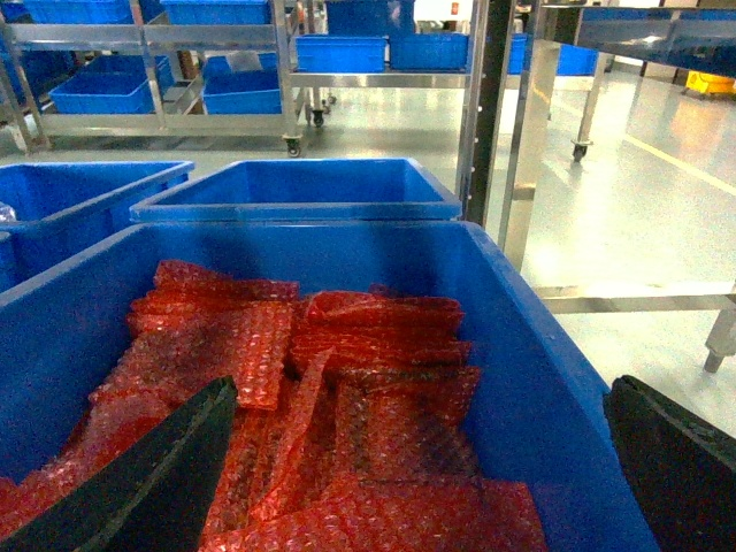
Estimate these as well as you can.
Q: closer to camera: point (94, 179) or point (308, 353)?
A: point (308, 353)
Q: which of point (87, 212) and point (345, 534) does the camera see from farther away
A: point (87, 212)
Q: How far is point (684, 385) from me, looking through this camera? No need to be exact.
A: 950 mm
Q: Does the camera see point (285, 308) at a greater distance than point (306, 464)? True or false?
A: true
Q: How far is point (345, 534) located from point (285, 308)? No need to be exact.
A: 229 mm
